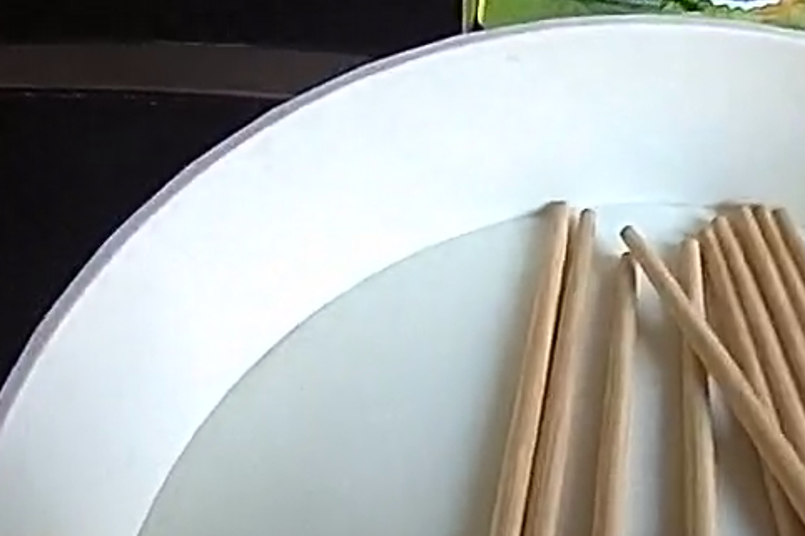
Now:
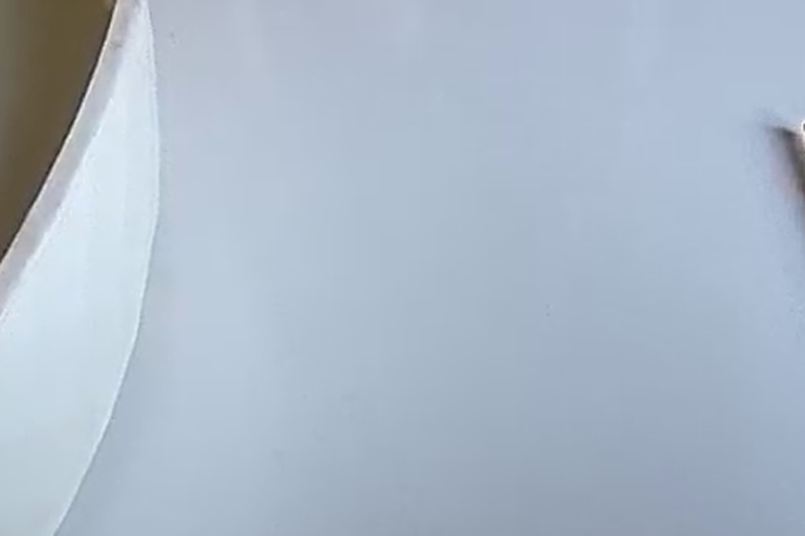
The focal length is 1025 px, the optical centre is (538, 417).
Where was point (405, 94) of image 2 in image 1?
out of view
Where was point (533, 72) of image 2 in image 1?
out of view
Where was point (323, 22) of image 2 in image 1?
out of view
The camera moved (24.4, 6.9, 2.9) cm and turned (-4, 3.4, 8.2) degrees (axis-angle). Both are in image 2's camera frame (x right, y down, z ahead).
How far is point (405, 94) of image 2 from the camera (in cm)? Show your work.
In image 1: out of view, so can't triangulate
Depth ≈ 24.7 cm
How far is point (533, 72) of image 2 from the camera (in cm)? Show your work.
In image 1: out of view, so can't triangulate
Depth ≈ 25.3 cm
